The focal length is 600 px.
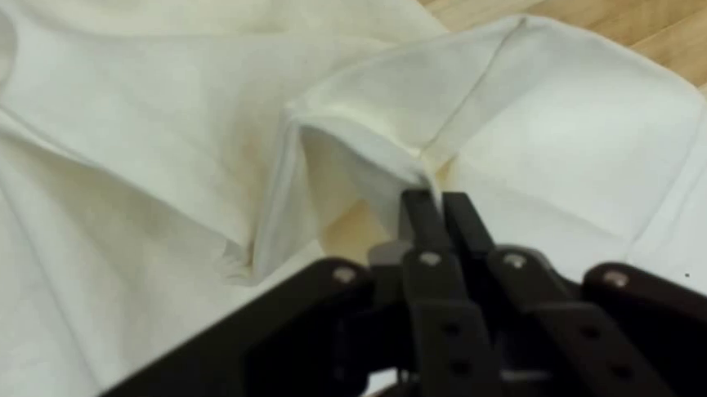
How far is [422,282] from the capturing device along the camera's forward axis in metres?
0.12

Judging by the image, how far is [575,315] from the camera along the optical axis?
103 millimetres

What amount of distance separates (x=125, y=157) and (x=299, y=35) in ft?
0.29

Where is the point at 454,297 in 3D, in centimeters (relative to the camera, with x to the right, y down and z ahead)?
(1.8, 1.8, 11.0)

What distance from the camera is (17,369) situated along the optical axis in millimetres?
299

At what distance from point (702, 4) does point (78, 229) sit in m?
0.38

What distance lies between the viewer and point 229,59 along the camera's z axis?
24.5cm

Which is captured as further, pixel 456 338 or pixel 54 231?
pixel 54 231

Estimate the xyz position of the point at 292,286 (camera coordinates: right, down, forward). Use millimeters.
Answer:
(-12, 17, 115)

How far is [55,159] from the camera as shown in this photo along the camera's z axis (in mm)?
247

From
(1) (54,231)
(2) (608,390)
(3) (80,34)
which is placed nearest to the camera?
(2) (608,390)

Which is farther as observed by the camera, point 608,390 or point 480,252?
point 480,252

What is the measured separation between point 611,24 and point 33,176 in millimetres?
317

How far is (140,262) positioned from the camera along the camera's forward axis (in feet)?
0.92

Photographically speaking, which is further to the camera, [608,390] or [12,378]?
[12,378]

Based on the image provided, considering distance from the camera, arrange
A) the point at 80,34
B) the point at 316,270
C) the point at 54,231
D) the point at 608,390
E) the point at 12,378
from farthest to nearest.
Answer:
the point at 12,378 > the point at 54,231 > the point at 80,34 > the point at 316,270 > the point at 608,390

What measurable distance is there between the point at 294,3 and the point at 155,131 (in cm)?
8.4

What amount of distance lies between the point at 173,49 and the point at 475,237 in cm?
15.7

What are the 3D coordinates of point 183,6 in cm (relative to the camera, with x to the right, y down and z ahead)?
(-7.2, -8.1, 24.8)

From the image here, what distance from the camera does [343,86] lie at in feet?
0.62

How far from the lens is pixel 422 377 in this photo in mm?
86

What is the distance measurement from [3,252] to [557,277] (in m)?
0.25

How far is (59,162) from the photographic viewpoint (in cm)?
24.9
